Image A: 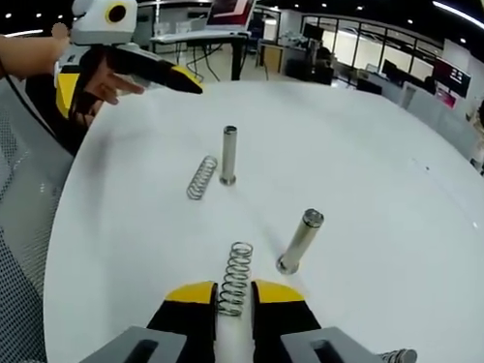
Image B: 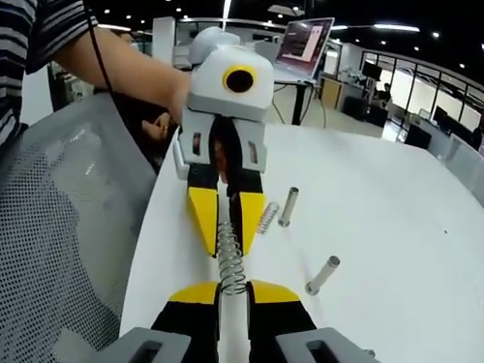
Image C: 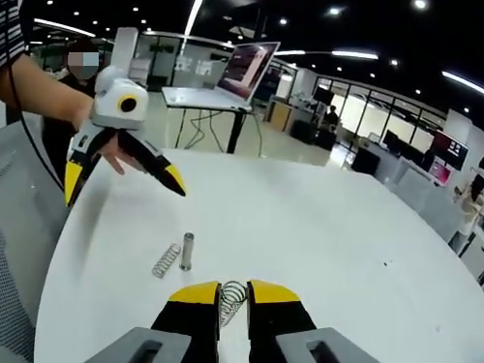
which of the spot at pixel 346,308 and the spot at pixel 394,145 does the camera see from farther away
It would be the spot at pixel 394,145.

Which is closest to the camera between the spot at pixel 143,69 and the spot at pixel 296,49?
The spot at pixel 143,69 is closest.

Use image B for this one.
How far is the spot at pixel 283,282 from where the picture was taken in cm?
I'd say 19.8 cm.

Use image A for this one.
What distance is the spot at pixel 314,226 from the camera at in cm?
Close to 10.1 cm.

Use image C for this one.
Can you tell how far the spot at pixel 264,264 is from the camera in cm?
Its depth is about 28.4 cm.

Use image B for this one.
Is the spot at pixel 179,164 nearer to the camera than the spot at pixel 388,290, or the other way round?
Should be the spot at pixel 179,164.

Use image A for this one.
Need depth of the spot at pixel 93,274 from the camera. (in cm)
Its depth is about 11.1 cm.

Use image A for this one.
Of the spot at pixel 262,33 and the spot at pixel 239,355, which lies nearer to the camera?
the spot at pixel 239,355

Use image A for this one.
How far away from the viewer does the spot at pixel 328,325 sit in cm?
About 10.1 cm.

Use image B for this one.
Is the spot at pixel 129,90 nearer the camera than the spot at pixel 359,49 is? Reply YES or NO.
YES.

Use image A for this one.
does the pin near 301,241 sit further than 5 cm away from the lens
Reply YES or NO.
YES.

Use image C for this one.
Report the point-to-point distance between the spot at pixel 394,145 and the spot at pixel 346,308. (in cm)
Close to 503.4 cm.

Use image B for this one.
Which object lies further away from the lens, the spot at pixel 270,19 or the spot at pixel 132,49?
I'd go with the spot at pixel 270,19.

